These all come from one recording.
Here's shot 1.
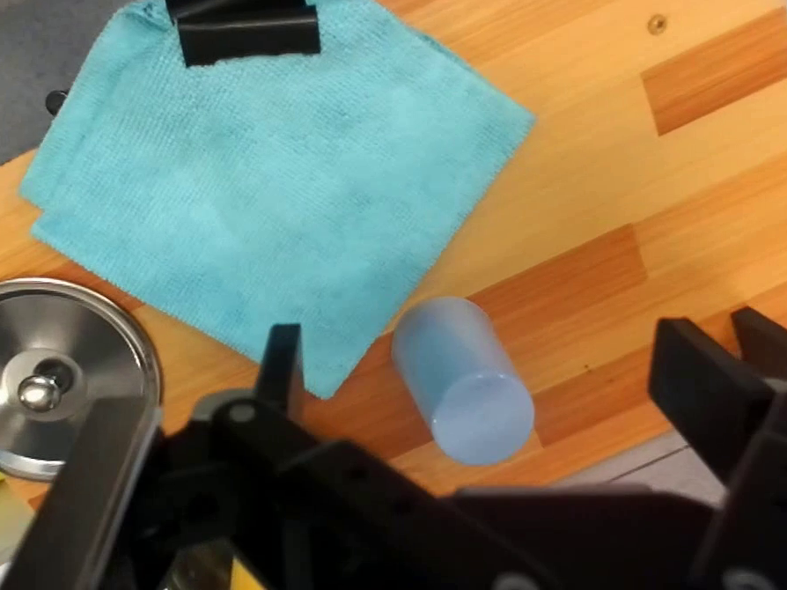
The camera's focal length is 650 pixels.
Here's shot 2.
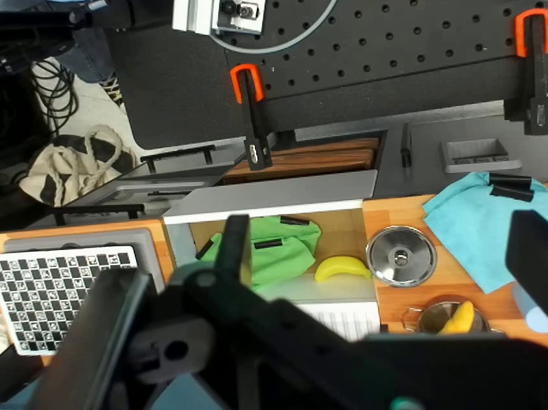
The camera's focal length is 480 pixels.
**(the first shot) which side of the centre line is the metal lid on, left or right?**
left

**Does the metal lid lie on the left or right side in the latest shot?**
right

